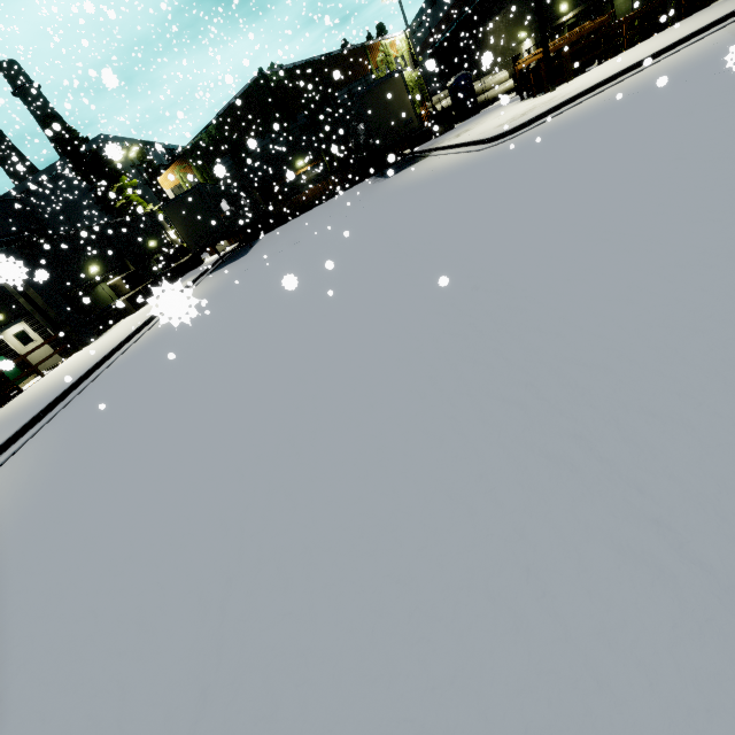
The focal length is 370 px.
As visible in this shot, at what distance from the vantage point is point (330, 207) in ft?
73.1

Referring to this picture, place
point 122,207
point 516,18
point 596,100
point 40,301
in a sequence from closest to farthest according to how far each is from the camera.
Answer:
point 596,100 → point 40,301 → point 516,18 → point 122,207

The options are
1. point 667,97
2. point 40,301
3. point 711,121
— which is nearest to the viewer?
point 711,121

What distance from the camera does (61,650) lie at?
2811 millimetres

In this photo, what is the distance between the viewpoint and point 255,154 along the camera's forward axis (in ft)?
107

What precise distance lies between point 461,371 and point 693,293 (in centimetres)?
185

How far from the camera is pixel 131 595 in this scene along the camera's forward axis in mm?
2953

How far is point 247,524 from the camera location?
3.01 m

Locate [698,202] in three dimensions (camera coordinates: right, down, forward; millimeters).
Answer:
(3506, -1744, 3889)

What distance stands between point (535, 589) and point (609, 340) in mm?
1993

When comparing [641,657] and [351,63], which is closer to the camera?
[641,657]

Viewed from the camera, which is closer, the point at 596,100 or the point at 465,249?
the point at 465,249

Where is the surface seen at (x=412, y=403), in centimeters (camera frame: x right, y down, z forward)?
(41, 33, 331)

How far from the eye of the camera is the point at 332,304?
22.0ft

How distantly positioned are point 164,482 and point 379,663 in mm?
3341

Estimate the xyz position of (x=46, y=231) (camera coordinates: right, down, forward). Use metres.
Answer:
(-25.62, -10.86, 29.33)

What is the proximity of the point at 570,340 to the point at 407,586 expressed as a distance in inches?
90.1

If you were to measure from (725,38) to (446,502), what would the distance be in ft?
51.7

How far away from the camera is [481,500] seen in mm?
2246

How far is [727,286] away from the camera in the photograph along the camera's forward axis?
274 centimetres

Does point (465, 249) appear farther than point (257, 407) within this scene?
Yes

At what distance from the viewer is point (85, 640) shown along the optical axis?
2.79m

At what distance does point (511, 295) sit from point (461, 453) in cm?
223
